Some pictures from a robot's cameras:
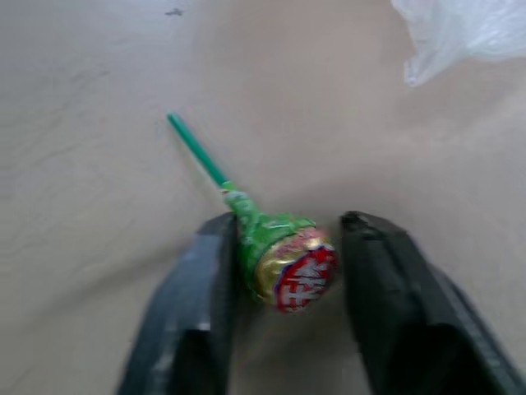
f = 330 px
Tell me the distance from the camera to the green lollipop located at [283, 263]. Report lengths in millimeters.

Roughly 80 millimeters

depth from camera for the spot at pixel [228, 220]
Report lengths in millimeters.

Roughly 88 millimeters

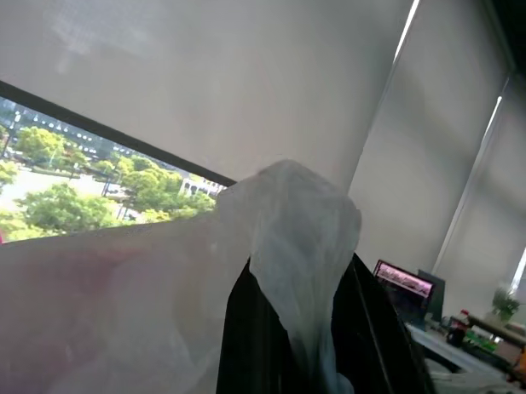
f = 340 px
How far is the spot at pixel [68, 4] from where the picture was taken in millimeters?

Roughly 667 millimeters

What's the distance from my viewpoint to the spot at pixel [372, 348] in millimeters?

Roughly 60 millimeters

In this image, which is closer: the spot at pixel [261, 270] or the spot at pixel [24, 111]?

The spot at pixel [261, 270]

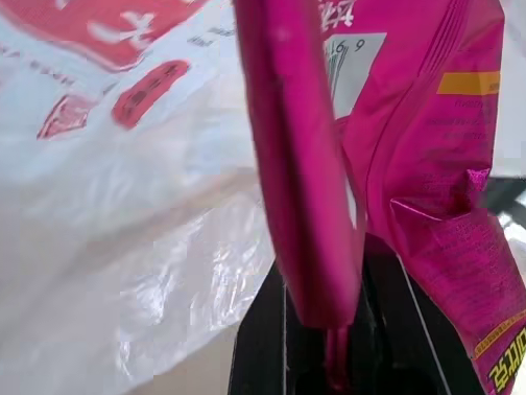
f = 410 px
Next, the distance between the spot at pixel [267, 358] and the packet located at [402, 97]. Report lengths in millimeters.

Roughly 85 millimeters

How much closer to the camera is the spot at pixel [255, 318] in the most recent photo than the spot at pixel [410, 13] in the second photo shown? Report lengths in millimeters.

1306 millimeters

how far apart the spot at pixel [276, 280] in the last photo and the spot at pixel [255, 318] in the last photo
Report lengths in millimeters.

Roughly 9 millimeters

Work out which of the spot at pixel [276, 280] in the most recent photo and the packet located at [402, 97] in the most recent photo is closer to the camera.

The spot at pixel [276, 280] in the most recent photo

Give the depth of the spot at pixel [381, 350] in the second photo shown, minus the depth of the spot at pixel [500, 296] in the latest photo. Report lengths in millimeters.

-66 millimeters

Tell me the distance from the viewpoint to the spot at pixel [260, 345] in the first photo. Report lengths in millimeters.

Roughly 89 millimeters

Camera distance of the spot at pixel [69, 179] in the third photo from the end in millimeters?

Roughly 106 millimeters

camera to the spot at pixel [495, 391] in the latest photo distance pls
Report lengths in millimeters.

Roughly 118 millimeters

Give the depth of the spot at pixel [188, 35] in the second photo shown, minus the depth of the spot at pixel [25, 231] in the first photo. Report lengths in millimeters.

731 millimeters

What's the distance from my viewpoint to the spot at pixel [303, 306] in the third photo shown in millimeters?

Roughly 65 millimeters

